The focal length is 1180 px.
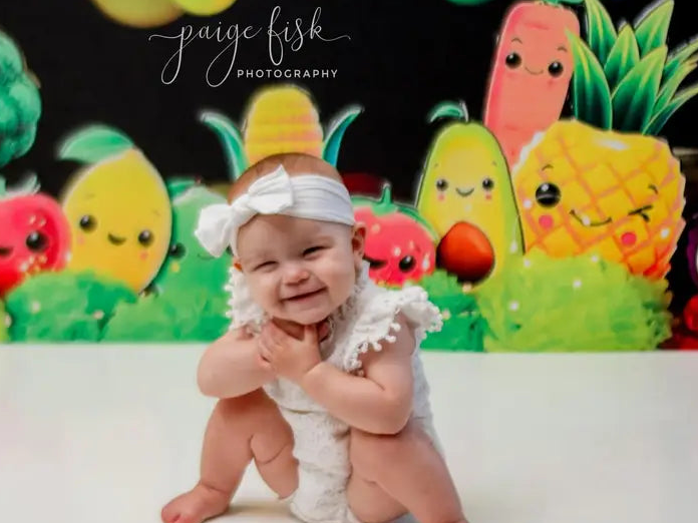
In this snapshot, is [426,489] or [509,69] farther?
[509,69]

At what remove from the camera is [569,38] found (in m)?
3.06

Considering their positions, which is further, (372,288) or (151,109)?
(151,109)

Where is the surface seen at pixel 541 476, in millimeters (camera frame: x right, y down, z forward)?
(345, 388, 2194)

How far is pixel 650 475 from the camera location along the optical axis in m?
2.19

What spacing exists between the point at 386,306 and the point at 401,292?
4cm

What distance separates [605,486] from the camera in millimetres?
2136

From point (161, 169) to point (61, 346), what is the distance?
0.56 meters

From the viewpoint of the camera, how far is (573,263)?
3160 mm

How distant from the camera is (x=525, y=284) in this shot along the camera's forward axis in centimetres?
316

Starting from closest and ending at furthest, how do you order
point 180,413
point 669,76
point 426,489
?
point 426,489 → point 180,413 → point 669,76

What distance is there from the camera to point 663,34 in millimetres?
3065

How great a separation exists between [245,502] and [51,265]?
1393 mm

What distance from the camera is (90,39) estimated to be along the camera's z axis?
3104mm

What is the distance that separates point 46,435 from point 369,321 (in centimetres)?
95

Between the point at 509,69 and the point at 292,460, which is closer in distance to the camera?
the point at 292,460

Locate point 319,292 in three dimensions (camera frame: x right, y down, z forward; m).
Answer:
(-0.04, 0.04, 1.73)

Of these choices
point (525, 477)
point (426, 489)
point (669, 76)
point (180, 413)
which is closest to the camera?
point (426, 489)

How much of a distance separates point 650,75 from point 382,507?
166 cm

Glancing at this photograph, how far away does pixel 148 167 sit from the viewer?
3154 mm

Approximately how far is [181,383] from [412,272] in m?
0.73

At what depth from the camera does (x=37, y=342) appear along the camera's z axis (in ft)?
10.6

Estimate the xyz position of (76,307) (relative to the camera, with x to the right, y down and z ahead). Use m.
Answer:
(-0.75, 0.13, 3.21)
